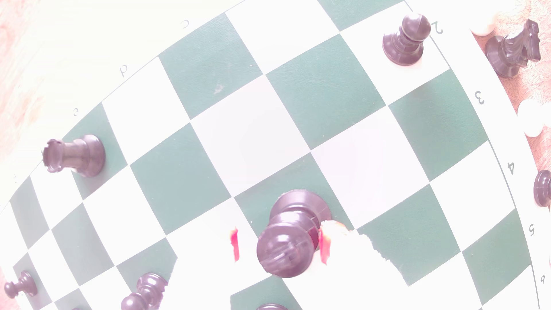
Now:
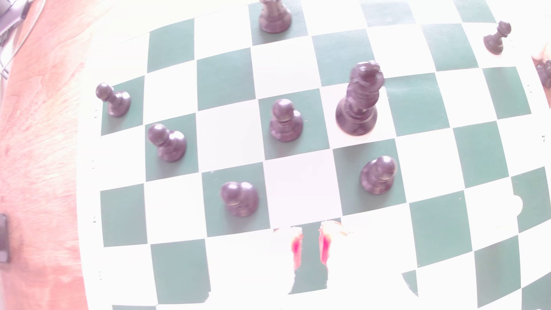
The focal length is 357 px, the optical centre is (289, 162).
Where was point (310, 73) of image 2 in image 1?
[151, 218]
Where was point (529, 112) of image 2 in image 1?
[484, 139]
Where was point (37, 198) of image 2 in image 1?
out of view
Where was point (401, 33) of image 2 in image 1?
[245, 104]
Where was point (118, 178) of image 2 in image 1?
out of view
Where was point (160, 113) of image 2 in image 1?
[58, 290]
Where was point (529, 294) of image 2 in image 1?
out of view
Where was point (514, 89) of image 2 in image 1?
[454, 113]
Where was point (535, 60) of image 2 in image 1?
[483, 37]
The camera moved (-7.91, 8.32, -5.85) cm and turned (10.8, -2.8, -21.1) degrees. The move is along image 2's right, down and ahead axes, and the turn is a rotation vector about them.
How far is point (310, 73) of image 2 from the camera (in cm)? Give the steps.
Same point in image 1: (151, 218)
Lens distortion: too large to triangulate
Depth ≈ 20.6 cm
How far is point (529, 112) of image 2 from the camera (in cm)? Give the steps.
Same point in image 1: (484, 139)
Lens distortion: too large to triangulate
Depth ≈ 18.9 cm
